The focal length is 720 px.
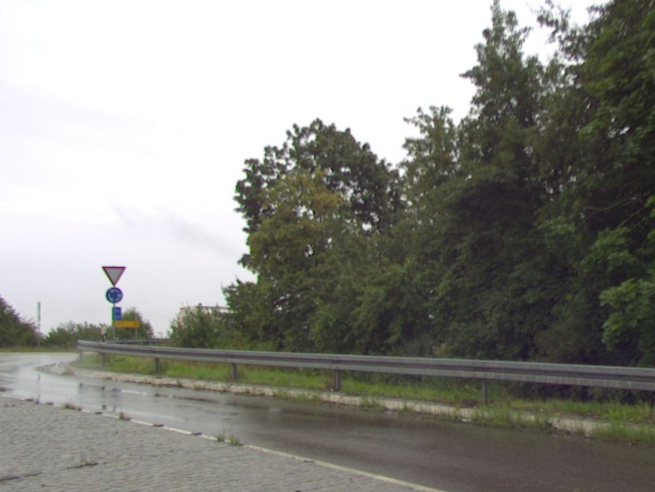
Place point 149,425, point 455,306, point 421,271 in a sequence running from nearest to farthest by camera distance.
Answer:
1. point 149,425
2. point 455,306
3. point 421,271

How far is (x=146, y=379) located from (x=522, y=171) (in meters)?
11.4

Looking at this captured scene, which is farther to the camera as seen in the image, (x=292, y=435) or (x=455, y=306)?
(x=455, y=306)

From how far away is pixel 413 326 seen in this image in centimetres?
2076

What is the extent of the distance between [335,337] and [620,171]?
986 cm

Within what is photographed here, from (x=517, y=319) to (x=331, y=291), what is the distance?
29.2 ft

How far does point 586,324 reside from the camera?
44.7ft

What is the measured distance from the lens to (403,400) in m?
12.3

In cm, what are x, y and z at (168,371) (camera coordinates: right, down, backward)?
(-466, 364, -2174)

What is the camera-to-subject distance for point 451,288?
18691mm

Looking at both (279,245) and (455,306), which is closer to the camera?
(455,306)

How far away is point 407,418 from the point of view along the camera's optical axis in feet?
38.9

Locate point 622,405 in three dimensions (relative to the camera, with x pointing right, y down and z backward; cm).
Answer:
(453, 235, -1044)

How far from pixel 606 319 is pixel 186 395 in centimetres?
945

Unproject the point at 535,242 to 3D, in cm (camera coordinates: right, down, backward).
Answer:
(491, -8, -1654)

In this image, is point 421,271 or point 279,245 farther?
point 279,245

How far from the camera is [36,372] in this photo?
26.0 m

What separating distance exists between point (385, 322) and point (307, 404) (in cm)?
774

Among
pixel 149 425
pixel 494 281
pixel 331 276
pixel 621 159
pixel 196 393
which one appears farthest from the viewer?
pixel 331 276

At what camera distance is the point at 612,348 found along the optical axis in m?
12.6

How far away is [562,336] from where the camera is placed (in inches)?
566

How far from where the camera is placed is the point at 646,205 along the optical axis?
48.9 ft

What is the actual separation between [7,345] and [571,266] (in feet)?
196
